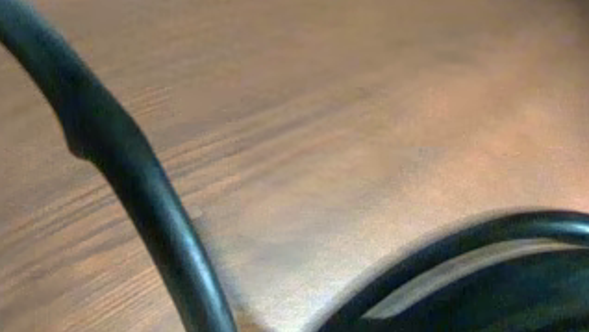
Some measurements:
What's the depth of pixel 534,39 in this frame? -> around 696 mm
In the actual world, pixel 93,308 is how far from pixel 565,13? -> around 712 mm
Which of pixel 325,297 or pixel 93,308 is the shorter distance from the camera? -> pixel 93,308
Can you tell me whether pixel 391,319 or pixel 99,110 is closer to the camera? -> pixel 99,110
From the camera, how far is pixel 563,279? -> around 116 mm
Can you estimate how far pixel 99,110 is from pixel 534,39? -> around 702 mm
